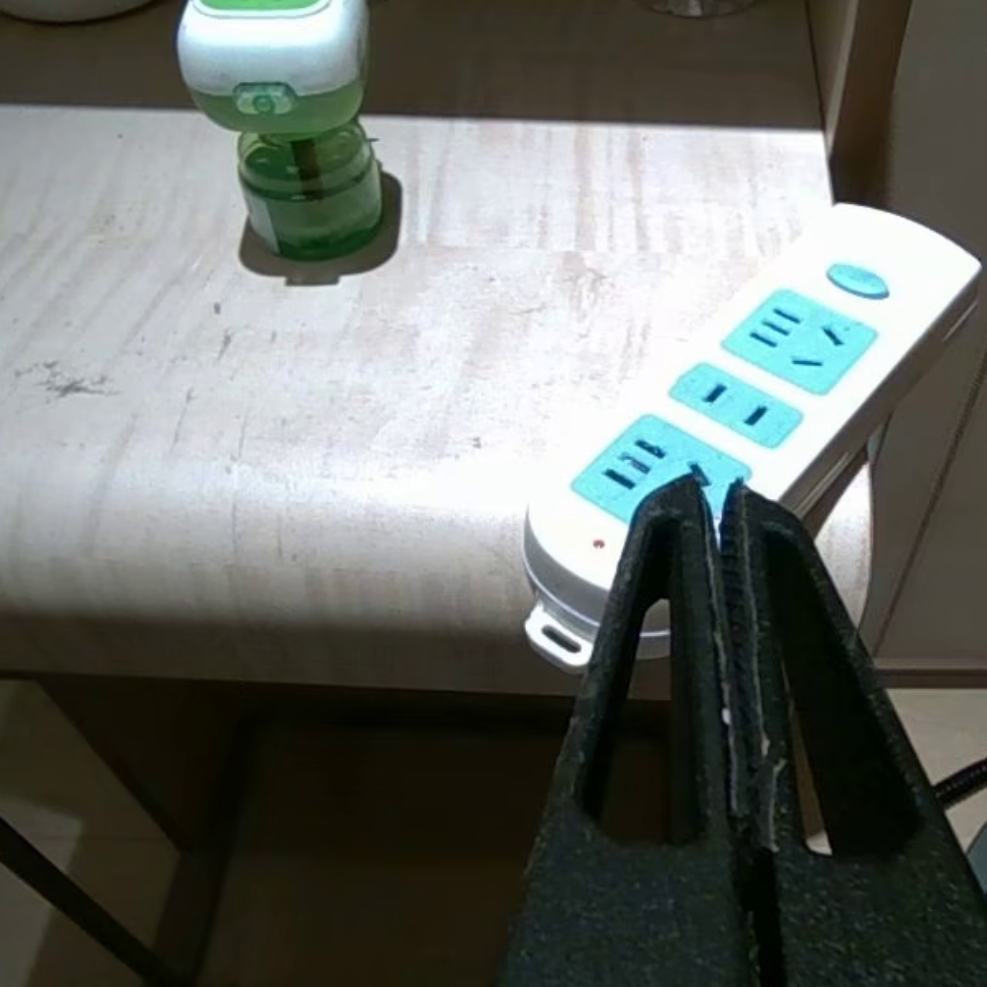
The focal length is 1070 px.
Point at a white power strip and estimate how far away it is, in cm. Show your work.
Position in the image: (763, 401)
Edges: (669, 354), (804, 511)
Size in pixels = √((804 − 669)² + (511 − 354)²) = 207 px
Real size ≈ 5.5 cm
Distance from the camera = focal length × real size ÷ size in pixels = 1070 × 5.5 ÷ 207 = 28.4 cm
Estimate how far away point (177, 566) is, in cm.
29.8
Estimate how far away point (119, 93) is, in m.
0.420
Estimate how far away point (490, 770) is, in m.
1.032
